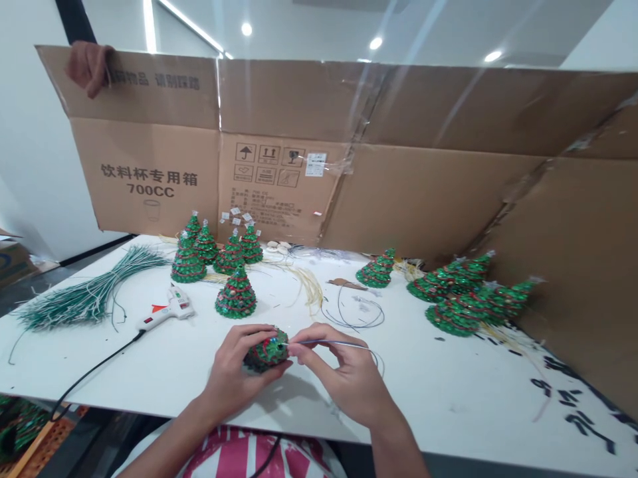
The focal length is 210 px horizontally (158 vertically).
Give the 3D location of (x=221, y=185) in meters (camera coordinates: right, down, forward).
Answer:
(-0.324, -0.241, 0.642)

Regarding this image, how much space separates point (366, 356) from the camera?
0.808ft

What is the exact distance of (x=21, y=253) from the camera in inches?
36.29

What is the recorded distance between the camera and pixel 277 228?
2.360 feet

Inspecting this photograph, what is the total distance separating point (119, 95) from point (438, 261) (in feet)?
4.002

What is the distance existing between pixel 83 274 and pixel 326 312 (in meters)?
0.649

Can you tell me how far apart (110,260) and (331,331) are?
25.71 inches

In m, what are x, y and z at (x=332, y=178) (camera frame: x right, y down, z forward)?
(0.035, -0.240, 0.646)

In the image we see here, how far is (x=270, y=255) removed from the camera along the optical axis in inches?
29.12

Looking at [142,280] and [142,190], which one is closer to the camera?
[142,280]

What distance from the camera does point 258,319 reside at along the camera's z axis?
0.471 meters

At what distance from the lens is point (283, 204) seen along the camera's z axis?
67.7 centimetres

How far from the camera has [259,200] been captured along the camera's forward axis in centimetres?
66.8

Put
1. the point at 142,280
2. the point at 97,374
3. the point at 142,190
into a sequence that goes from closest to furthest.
1. the point at 97,374
2. the point at 142,280
3. the point at 142,190

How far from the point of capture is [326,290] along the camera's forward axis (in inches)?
25.50

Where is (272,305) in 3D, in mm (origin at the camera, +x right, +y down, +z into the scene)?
(-120, 228, 523)

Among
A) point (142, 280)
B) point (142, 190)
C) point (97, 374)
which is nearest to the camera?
point (97, 374)

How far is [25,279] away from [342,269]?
212.7 centimetres

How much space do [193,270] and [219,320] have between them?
0.627 ft

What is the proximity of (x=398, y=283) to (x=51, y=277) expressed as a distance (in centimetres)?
211.2

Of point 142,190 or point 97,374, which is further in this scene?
point 142,190

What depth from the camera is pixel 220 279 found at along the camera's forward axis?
0.564 meters

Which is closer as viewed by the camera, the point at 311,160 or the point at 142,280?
the point at 142,280
